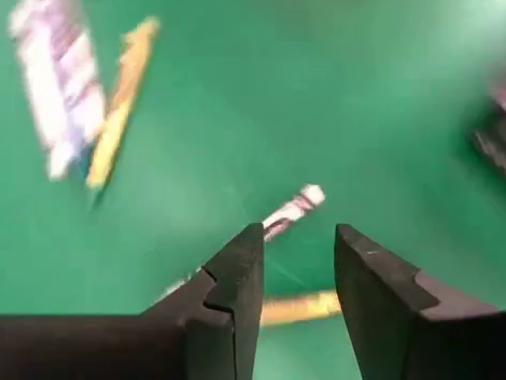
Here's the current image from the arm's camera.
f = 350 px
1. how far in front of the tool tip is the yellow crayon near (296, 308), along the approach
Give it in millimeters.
Estimated 32mm.
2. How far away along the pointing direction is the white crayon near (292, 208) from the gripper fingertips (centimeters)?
The white crayon near (292, 208) is 4.9cm ahead.
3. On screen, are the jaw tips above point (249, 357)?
Yes.
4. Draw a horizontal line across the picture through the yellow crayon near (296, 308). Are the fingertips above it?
Yes.
